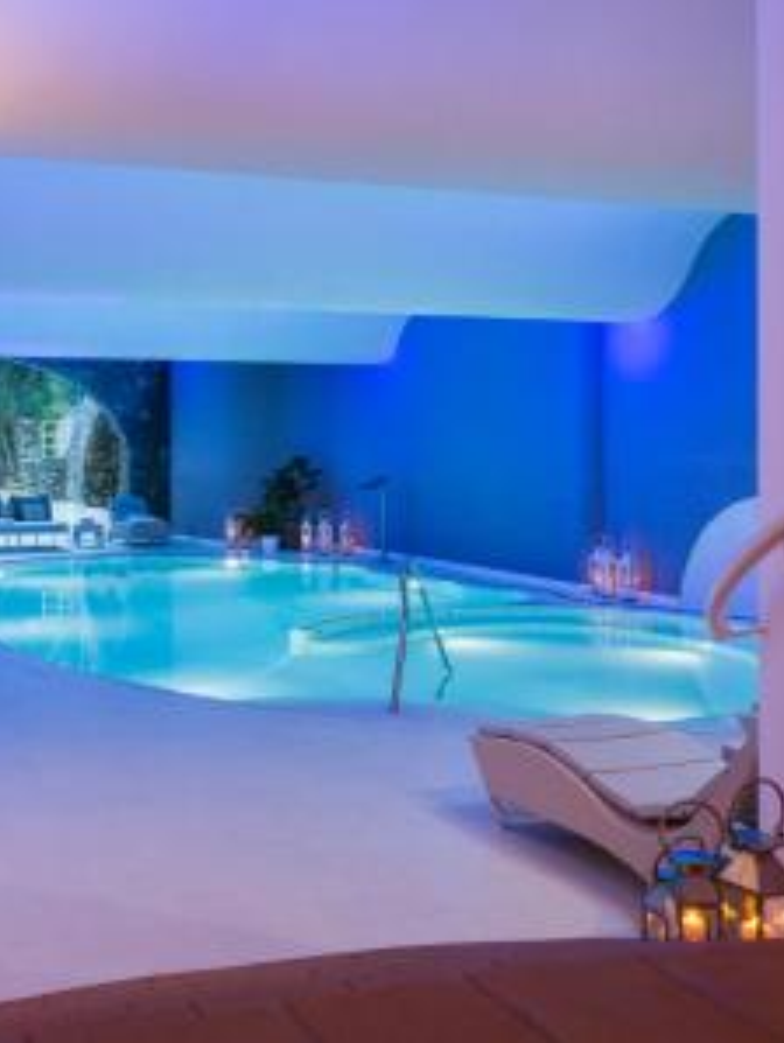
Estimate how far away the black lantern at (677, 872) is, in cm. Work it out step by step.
Edge pixels: (699, 803), (695, 942)
Real size ≈ 29.6 cm
Apparent size = sqrt((699 - 695)^2 + (942 - 803)^2) = 139 px
Focal length ≈ 1250 px
Distance = focal length * real size / apparent size = 1250 * 29.6 / 139 = 266.2 cm
